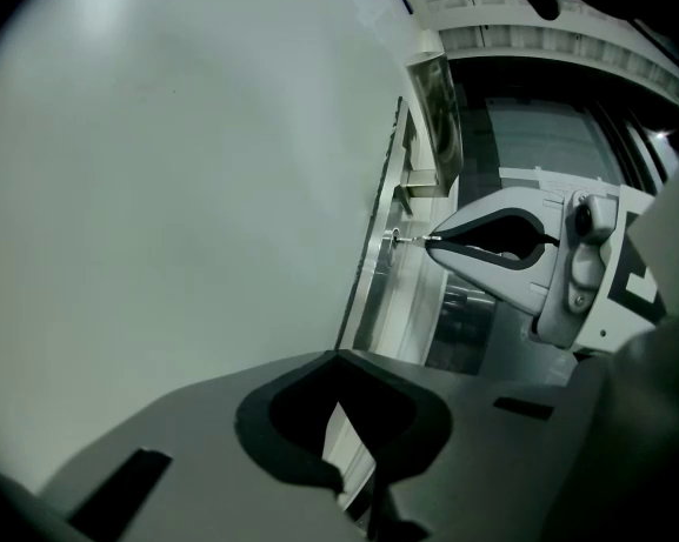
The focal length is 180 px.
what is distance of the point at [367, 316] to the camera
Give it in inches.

6.0 in.

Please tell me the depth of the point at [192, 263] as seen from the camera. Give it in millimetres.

56 mm.

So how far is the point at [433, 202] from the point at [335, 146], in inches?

6.9 in.

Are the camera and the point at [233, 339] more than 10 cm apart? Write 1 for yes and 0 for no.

0

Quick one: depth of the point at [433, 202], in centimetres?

21.8 cm.

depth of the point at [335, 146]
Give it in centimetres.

10.3 cm.

